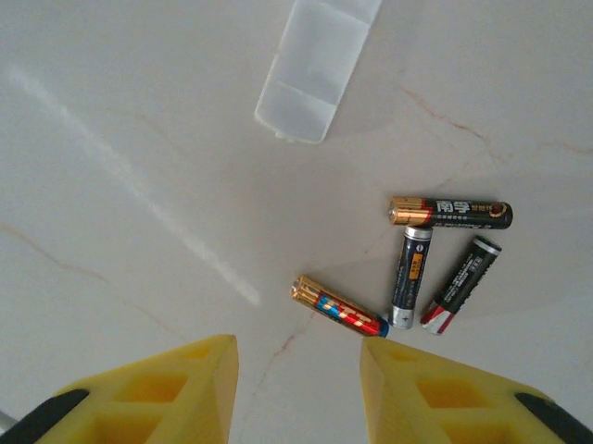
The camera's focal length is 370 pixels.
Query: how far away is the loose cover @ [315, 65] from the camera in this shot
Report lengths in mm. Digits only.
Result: 118
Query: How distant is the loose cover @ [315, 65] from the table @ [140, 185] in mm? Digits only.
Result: 74
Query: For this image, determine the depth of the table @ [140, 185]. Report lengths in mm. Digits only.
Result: 130
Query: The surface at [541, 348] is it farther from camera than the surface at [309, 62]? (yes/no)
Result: yes
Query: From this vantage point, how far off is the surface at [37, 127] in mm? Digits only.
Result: 123
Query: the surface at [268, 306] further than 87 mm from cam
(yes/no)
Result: yes
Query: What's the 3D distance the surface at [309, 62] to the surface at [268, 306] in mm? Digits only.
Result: 93
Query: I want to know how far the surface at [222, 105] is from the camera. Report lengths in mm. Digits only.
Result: 122
